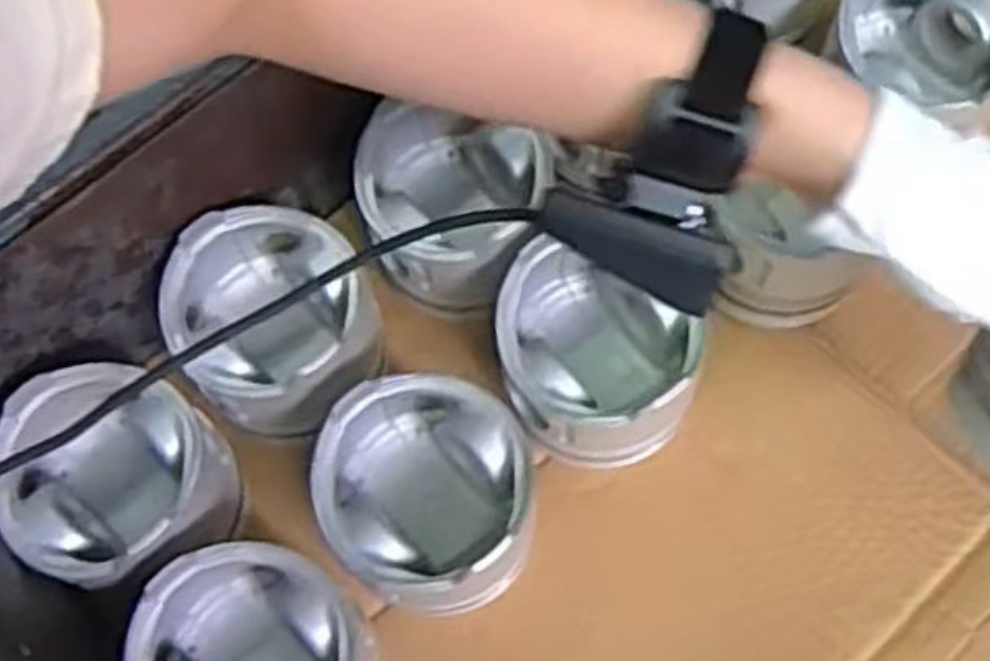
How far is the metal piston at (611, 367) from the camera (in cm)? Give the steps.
Edge pixels: (493, 313), (684, 417)
Real size ≈ 11.3 cm
Size in pixels = √((684 - 493)² + (417 - 313)²) = 217 px
Focal length ≈ 1100 px
Depth = focal length · real size / size in pixels = 1100 · 11.3 / 217 = 57.3 cm
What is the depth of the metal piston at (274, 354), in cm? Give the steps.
Edge pixels: (269, 205), (271, 439)
Real size ≈ 12.3 cm
Size in pixels = √((271 - 269)² + (439 - 205)²) = 234 px
Depth = focal length · real size / size in pixels = 1100 · 12.3 / 234 = 57.8 cm
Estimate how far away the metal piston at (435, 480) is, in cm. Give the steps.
Edge pixels: (421, 374), (421, 613)
Real size ≈ 12.0 cm
Size in pixels = 613 - 374 = 239 px
Depth = focal length · real size / size in pixels = 1100 · 12.0 / 239 = 55.2 cm
